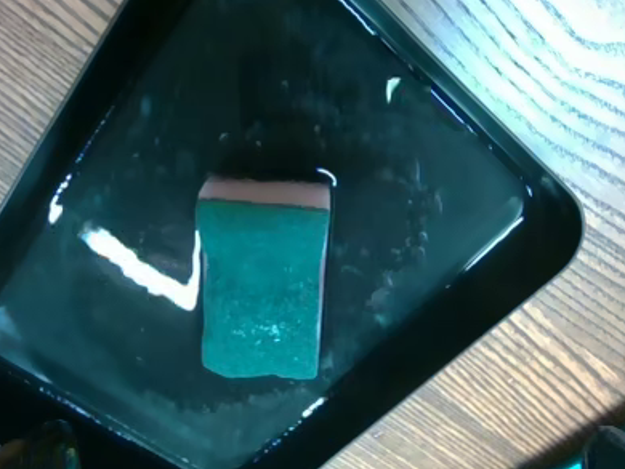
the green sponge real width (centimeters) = 5
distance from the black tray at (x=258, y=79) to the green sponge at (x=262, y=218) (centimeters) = 6
